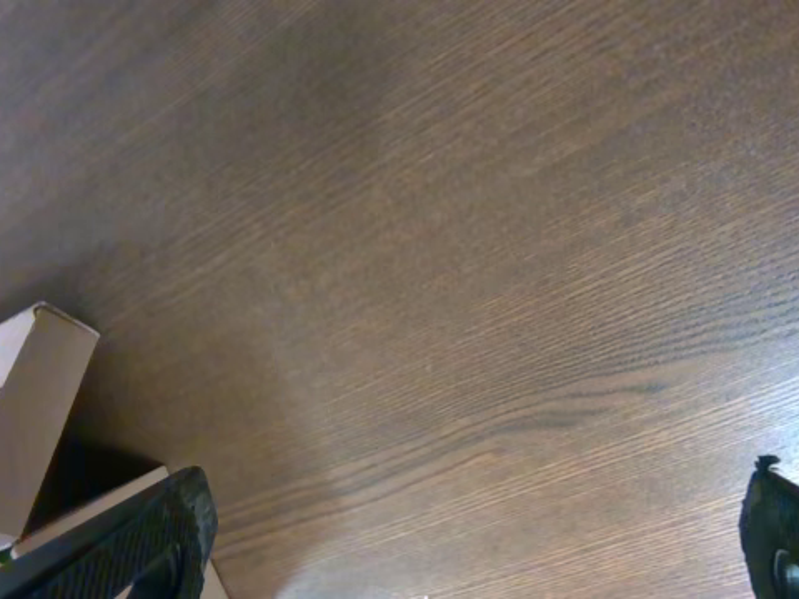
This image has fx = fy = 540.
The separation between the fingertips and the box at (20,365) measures thirty-four centimetres.
